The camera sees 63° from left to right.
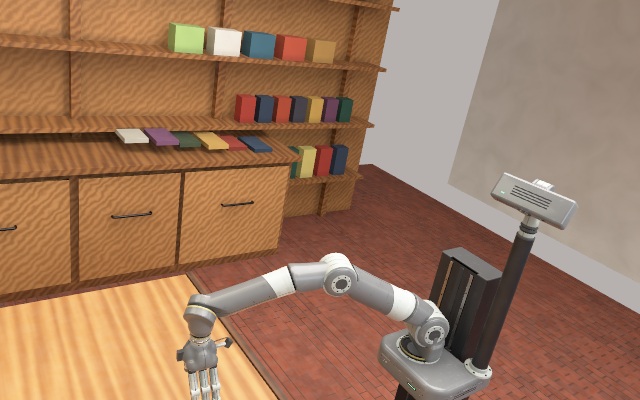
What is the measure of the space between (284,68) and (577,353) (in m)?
3.052

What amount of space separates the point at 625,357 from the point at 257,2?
3.700 meters

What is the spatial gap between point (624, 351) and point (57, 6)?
4471 mm

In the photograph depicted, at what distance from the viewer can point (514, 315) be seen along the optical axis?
3.984 m

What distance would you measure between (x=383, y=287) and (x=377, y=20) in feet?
11.609

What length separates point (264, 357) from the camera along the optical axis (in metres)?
3.072

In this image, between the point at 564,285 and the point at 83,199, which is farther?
the point at 564,285

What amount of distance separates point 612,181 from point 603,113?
65.9 centimetres

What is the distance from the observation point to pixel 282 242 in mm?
4430

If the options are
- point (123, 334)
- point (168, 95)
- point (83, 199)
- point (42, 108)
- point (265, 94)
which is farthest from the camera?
point (265, 94)

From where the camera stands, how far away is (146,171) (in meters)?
3.298

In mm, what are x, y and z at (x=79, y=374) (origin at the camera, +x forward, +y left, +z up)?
(1767, 815, -591)

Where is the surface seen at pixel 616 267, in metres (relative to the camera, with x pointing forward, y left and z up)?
(5.045, -2.867, -0.653)

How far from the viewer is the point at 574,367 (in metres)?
3.503

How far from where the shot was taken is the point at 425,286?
163.73 inches

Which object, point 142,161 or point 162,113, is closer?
point 142,161

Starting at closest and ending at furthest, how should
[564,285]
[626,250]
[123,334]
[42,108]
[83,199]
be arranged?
[123,334], [83,199], [42,108], [564,285], [626,250]

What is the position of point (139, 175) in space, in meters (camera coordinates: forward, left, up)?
(3.251, 1.125, 0.153)

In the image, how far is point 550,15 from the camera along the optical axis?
5.347 m

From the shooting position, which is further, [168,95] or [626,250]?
[626,250]

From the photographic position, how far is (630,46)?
15.628 feet

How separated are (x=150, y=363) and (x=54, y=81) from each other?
224.9 cm

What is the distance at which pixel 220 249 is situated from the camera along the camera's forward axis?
3.846m
